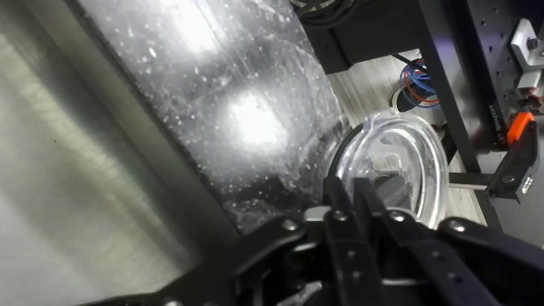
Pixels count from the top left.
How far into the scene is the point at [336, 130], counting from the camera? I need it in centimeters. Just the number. 18.5
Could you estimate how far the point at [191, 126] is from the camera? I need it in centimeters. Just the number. 14.4
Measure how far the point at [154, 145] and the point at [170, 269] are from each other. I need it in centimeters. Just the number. 15.2
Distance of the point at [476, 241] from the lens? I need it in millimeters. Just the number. 110
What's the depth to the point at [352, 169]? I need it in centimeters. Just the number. 18.4
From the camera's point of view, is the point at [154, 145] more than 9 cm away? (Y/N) Y
